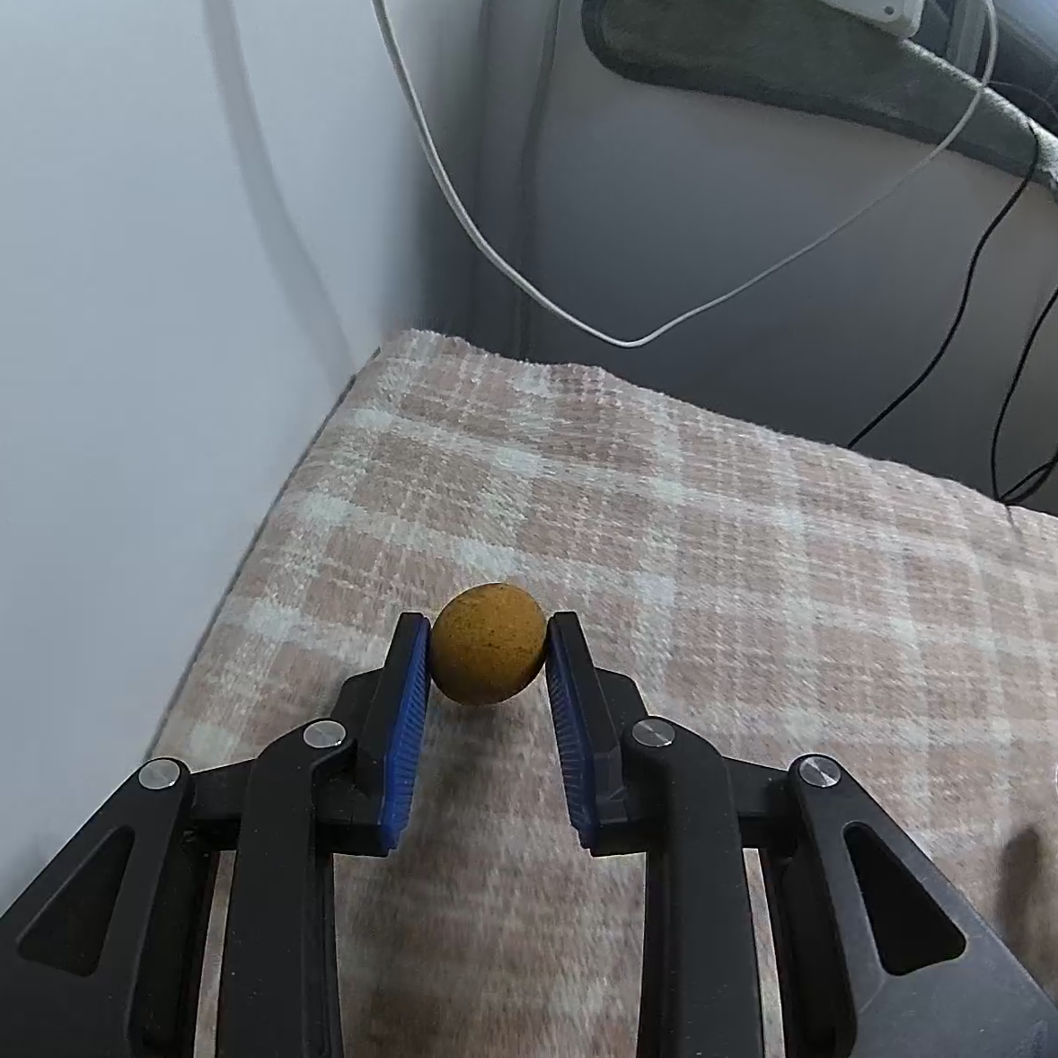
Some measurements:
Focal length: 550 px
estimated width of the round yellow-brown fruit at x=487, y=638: 23 millimeters.
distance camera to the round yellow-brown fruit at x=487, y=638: 108 millimeters.
